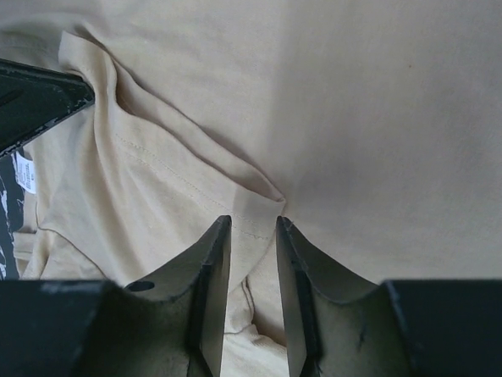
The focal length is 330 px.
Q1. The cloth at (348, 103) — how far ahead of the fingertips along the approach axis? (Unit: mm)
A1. Estimated 27 mm.

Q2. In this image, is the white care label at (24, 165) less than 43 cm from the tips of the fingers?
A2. Yes.

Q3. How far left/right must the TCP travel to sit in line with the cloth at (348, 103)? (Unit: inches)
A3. 1.5 in to the right, roughly.

